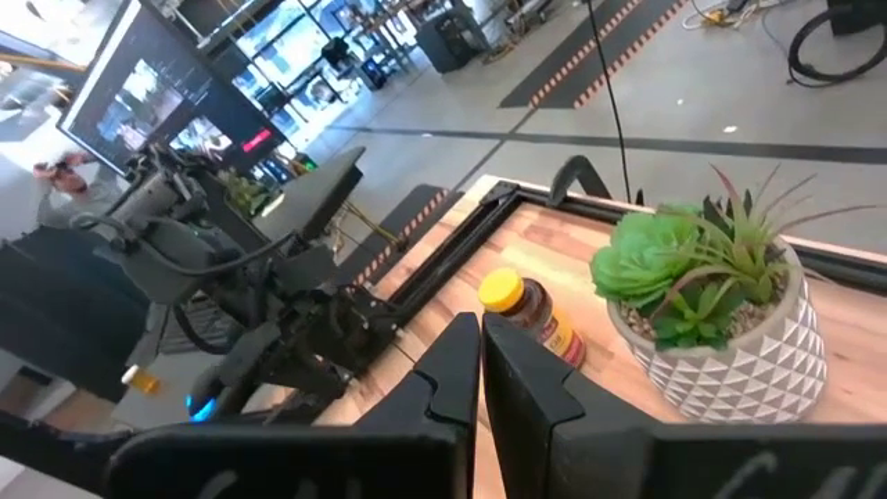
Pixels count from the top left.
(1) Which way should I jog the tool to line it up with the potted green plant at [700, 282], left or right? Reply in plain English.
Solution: Right.
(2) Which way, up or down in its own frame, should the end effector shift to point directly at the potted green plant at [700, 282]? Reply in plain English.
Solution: It's down in the gripper's frame.
